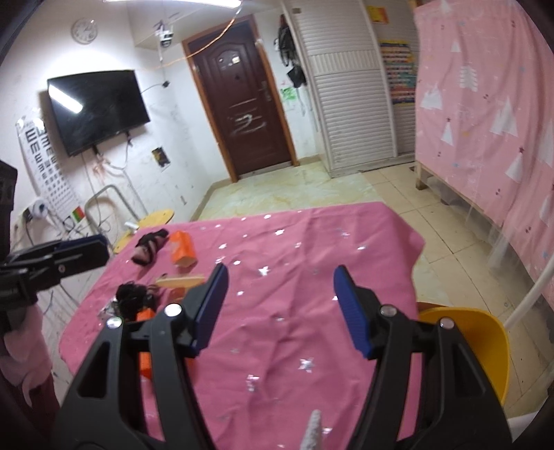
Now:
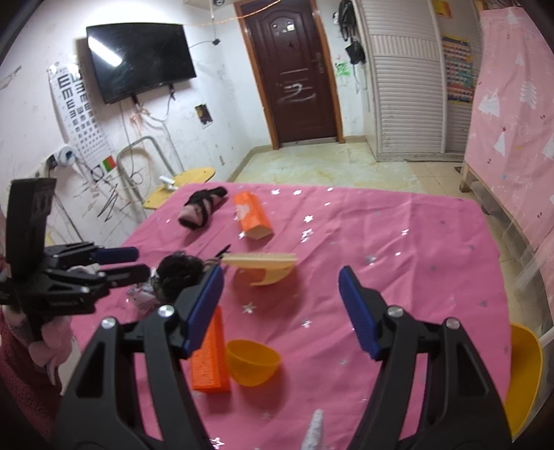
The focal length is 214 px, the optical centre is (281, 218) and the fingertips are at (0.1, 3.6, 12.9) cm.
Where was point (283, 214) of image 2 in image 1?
[206, 245]
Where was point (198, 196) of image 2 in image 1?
[145, 238]
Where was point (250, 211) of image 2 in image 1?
[180, 246]
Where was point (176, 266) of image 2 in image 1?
[126, 291]
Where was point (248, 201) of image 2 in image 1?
[179, 239]
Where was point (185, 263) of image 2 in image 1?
[133, 289]
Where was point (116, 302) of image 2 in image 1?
[92, 327]
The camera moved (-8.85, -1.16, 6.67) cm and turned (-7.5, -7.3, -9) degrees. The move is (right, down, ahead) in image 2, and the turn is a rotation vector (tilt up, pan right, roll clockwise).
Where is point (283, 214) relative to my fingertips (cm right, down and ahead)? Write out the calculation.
Match in image 1: (206, 245)
Lens distortion: too large to triangulate
Estimated depth ~ 29.7 cm
Right of the camera = (x - centre x) * depth / focal length = (283 - 281) * 29.7 / 214 = 0.3 cm
Down from the camera = (y - centre y) * depth / focal length = (214 - 218) * 29.7 / 214 = -0.6 cm
From the fingertips = (right, down, depth) - fingertips = (0.3, -0.6, 29.7) - (0.1, 3.6, 12.9) = (0.2, -4.2, 16.8) cm
Would the fingertips close on that exact spot? no
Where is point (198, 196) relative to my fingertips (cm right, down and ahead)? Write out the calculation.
Match in image 1: (145, 238)
Lens distortion: too large to triangulate
Estimated depth ~ 32.6 cm
Right of the camera ~ -13.4 cm
Down from the camera ~ -3.6 cm
From the fingertips = (right, down, depth) - fingertips = (-13.4, -3.6, 32.6) - (0.1, 3.6, 12.9) = (-13.5, -7.2, 19.7) cm
Would the fingertips close on that exact spot? no
